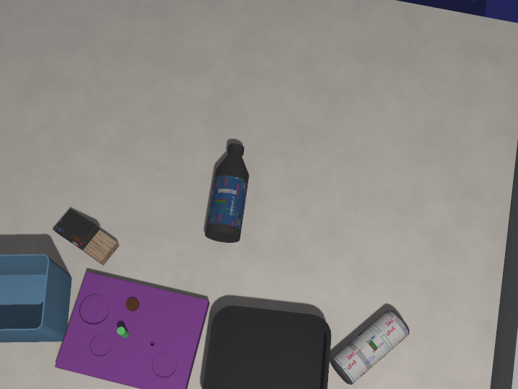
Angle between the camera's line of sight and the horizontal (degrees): 70
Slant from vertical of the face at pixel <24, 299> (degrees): 90
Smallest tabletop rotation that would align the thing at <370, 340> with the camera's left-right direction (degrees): 39
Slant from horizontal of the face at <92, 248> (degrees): 0
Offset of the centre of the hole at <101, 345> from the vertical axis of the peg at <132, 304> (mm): 83
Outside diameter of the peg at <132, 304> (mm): 22
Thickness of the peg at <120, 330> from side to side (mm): 13
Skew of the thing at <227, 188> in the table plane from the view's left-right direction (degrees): 83
